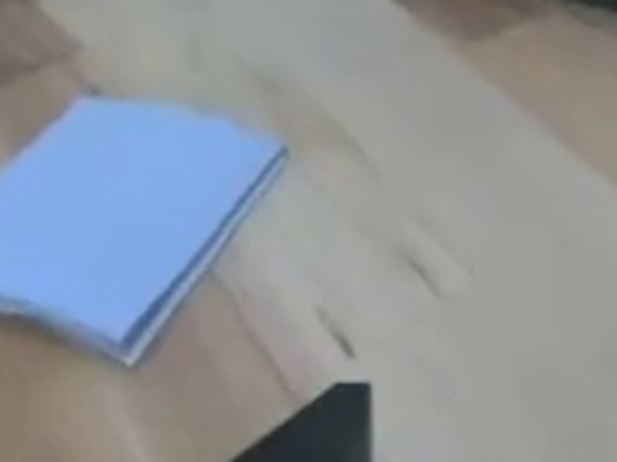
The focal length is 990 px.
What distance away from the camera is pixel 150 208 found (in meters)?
0.272

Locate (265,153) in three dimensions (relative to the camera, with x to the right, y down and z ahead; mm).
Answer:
(-11, -21, 279)

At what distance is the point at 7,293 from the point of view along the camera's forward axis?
257 mm

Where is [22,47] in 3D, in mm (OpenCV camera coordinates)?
(-95, -62, 345)

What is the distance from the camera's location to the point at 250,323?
242 mm

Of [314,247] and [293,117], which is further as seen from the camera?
[293,117]

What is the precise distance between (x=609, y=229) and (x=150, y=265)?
116 millimetres

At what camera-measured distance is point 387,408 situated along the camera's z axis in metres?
0.217

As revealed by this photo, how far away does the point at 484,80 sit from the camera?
0.286 metres

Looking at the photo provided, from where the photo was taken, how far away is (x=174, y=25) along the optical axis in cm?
33.6

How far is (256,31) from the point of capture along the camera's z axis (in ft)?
1.065

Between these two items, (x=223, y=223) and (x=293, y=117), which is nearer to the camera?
(x=223, y=223)

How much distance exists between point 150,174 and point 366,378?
3.73 inches

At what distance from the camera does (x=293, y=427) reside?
0.304ft

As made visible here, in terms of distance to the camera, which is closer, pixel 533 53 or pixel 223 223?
pixel 223 223

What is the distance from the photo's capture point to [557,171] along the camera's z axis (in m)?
0.255

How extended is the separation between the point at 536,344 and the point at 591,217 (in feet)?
0.136

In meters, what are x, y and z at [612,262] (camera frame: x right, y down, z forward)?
(0.073, 0.008, 0.231)

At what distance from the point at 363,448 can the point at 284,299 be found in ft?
0.507

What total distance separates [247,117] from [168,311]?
0.074 metres

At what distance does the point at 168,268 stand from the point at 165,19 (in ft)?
0.388
